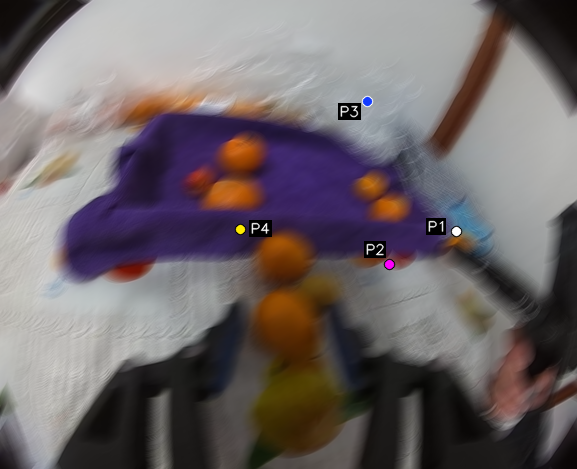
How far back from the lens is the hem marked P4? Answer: 13.6 cm
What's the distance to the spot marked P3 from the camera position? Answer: 30.4 cm
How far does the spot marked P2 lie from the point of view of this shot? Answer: 20.2 cm
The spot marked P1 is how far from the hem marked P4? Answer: 32.6 cm
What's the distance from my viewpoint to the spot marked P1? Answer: 27.2 cm
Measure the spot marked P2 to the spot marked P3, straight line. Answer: 29.5 cm
